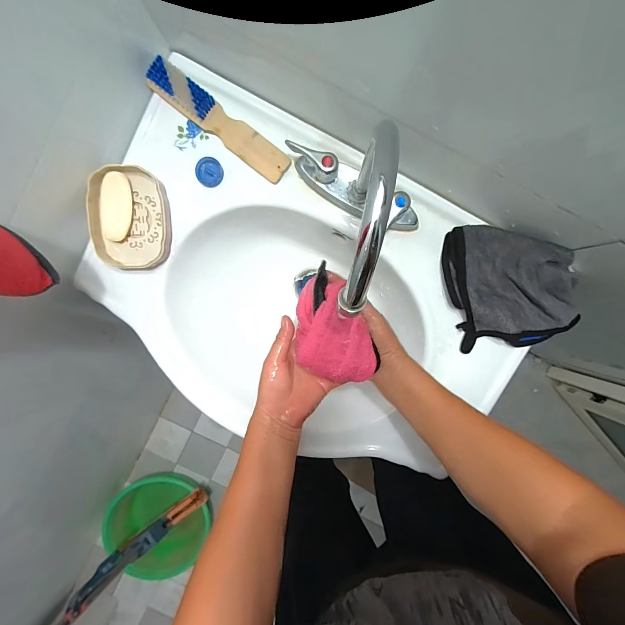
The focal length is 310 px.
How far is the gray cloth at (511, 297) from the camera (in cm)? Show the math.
Opposite edges: (443, 282), (576, 282)
True size parallel to the image plane ≈ 17.6 cm
Size in pixels = 576 − 443 = 133 px
Distance from the camera = focal length × true size ÷ size in pixels = 310 × 17.6 ÷ 133 = 41.0 cm
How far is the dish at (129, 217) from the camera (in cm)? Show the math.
Opposite edges: (129, 165), (129, 270)
True size parallel to the image plane ≈ 14.3 cm
Size in pixels = 270 − 165 = 105 px
Distance from the camera = focal length × true size ÷ size in pixels = 310 × 14.3 ÷ 105 = 42.2 cm
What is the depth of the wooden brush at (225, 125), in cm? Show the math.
Opposite edges: (149, 67), (284, 174)
True size parallel to the image plane ≈ 22.8 cm
Size in pixels = √((284 − 149)² + (174 − 67)²) = 172 px
Distance from the camera = focal length × true size ÷ size in pixels = 310 × 22.8 ÷ 172 = 41.1 cm
